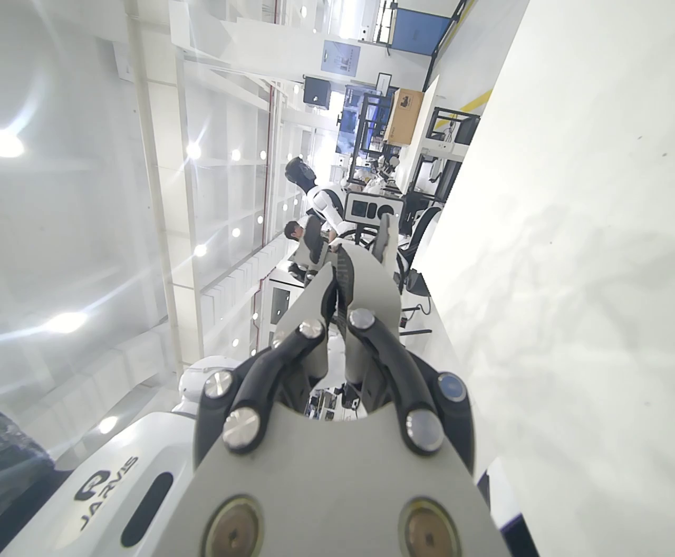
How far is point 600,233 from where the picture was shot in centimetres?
18.2

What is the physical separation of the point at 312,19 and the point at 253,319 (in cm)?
611.8

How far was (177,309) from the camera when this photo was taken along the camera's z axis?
155.90 inches

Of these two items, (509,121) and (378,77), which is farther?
(378,77)

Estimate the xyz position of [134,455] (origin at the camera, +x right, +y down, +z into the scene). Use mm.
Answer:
(-311, 277, 332)

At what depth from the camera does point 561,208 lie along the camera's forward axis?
22.3 centimetres

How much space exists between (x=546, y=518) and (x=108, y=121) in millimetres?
4418

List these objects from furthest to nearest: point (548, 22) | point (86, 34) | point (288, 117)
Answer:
point (288, 117) > point (86, 34) > point (548, 22)

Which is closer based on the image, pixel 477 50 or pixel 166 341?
pixel 477 50

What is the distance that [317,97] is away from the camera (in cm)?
392.6

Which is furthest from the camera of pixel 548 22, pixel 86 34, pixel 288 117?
pixel 288 117

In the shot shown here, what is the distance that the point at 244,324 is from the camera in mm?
5378

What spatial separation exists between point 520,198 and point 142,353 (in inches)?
201.41

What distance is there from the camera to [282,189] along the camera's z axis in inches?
215.42

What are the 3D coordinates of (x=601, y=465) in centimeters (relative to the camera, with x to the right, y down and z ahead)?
(16.0, 13.2, 15.0)

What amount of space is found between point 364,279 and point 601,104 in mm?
272

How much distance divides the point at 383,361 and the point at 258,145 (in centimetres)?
559.7

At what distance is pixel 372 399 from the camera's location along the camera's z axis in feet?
0.275

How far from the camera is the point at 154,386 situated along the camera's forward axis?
409.7 cm

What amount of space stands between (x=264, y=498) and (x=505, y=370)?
0.928 feet

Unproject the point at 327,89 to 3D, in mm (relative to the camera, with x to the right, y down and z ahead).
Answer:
(-435, -2855, 3878)

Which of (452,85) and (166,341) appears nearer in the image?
(452,85)

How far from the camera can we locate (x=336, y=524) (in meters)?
0.046
